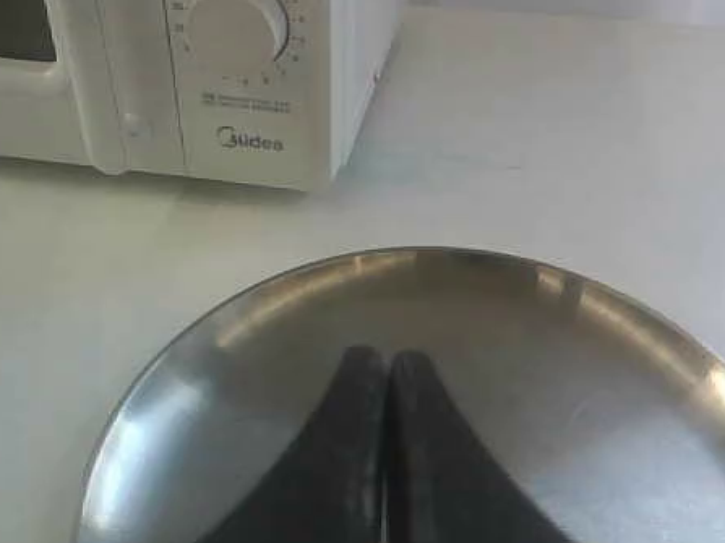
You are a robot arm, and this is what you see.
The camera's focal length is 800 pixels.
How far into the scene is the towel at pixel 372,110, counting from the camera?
not in frame
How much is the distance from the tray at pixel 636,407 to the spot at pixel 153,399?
approximately 188 mm
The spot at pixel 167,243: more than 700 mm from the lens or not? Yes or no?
no
